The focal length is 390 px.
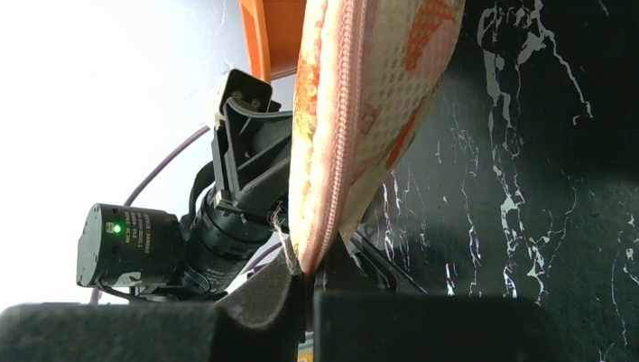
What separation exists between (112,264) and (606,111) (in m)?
0.284

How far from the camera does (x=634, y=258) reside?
0.143 metres

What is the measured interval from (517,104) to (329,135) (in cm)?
14.4

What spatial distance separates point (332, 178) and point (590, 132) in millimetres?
125

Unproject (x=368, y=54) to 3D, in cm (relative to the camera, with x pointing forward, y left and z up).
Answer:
(9.1, -1.1, 2.9)

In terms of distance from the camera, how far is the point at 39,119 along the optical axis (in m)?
0.699

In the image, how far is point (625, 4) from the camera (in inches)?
5.28

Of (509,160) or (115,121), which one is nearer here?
(509,160)

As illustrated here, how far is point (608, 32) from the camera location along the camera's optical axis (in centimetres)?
14.1

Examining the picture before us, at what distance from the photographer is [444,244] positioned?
0.978 ft

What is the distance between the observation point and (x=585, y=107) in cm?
15.6

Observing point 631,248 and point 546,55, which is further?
point 546,55

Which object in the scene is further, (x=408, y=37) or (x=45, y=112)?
(x=45, y=112)

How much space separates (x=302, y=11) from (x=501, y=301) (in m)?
0.421

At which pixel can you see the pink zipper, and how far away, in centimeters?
[343, 143], 9.4 centimeters

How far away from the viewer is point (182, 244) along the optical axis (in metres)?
0.299

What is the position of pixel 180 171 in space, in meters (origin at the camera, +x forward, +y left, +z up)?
(0.757, 0.263, 0.018)

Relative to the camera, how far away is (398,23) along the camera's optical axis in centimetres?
9.3
